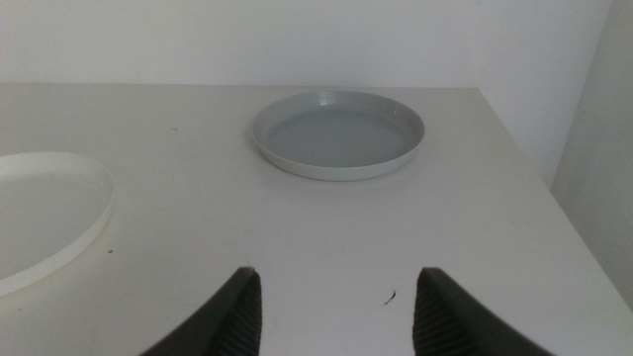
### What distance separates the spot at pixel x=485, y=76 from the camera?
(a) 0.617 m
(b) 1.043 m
(a)

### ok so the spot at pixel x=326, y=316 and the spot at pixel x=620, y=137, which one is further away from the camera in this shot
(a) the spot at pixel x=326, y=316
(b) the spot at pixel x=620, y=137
(b)

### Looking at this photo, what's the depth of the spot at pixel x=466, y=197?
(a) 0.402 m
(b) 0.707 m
(a)

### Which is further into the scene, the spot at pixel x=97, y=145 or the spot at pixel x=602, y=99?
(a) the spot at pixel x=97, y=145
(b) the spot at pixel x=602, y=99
(b)

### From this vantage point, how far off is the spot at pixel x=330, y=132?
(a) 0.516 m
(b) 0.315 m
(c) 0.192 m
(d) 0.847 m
(a)

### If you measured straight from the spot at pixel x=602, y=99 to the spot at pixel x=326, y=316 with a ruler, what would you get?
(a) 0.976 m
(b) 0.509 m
(b)

